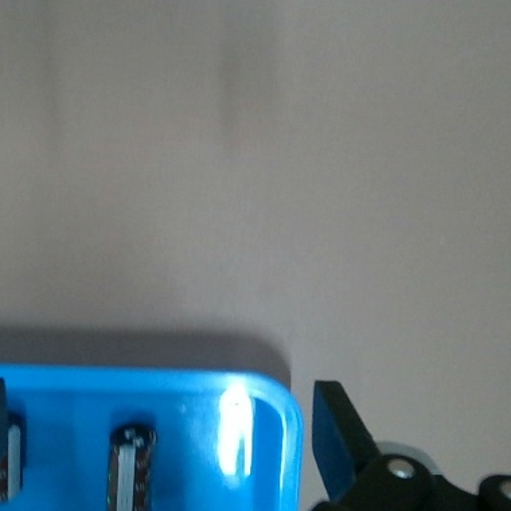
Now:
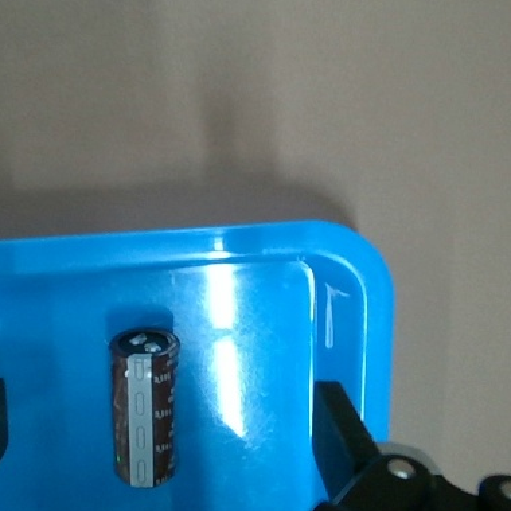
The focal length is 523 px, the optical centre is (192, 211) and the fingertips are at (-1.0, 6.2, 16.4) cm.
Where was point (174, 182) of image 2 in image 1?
[169, 332]
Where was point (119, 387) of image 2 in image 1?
[112, 466]
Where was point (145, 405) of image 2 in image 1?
[129, 480]
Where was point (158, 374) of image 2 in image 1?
[139, 461]
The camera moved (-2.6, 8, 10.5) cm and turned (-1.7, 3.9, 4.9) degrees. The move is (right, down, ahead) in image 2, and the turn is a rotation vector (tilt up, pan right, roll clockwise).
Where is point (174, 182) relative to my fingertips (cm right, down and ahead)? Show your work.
Match in image 1: (169, 332)
Lens distortion: small
Without the rotation = (169, 332) rotated by (1.7, -3.9, -4.9) degrees = (143, 319)
Parallax in y = 319 - 182 = 137 px
Pixels from centre = 319 - 211 = 108 px
Depth = (focal length · move down - pixels from centre · move ahead) / parallax = (523 · 8 - 108 · 10.5) / 137 = (4184 - 1134) / 137 = 3050 / 137 = 22.3 cm
Right of the camera = (x - centre x) · depth / focal length = (174 - 192) · 22.3 / 523 = -0.8 cm
Down from the camera = (y - centre y) · depth / focal length = (182 - 211) · 22.3 / 523 = -1.2 cm
Offset = (right, down, depth) - fingertips = (-0.8, -1.2, 22.3) - (-1.0, 6.2, 16.4) = (0.2, -7.4, 5.9) cm
Between the fingers? no
